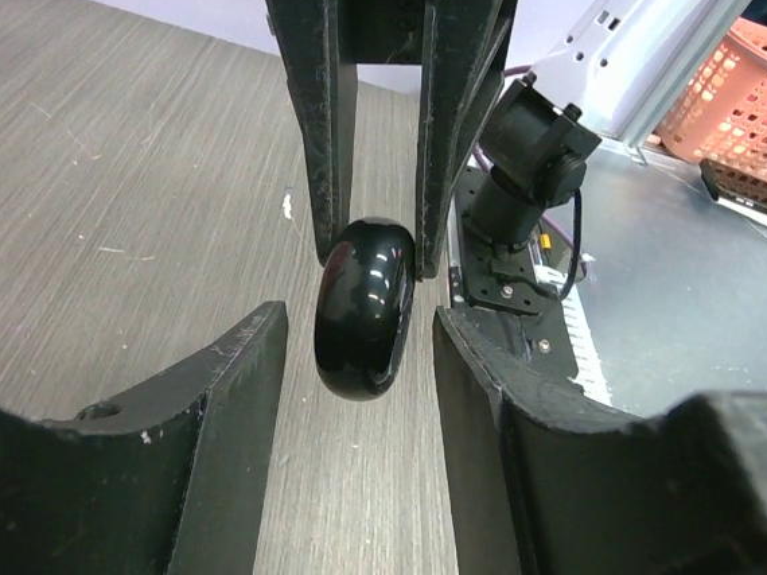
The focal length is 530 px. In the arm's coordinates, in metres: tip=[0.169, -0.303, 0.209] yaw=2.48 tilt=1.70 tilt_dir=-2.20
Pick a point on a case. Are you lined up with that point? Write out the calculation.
Case: pixel (365, 309)
Where the gripper would land if lowered straight down: (357, 314)
Gap right in the picture: about -0.003 m
Gap up in the picture: about -0.017 m
Picture right, in the arm's axes = (cos(yaw), sin(yaw)) = (cos(2.48), sin(2.48)) = (-0.789, 0.614)
Picture up, in the arm's axes = (-sin(yaw), cos(yaw)) = (-0.614, -0.789)
Move = gap right * picture right + gap up * picture up = -0.003 * (-0.789, 0.614) + (-0.017) * (-0.614, -0.789) = (0.013, 0.012) m
Target = tip + move = (0.169, -0.303) + (0.013, 0.012) = (0.182, -0.291) m
Length of the move = sqrt(0.013^2 + 0.012^2) = 0.018 m
Lined up (within 0.02 m)? 0.018 < 0.02, so yes
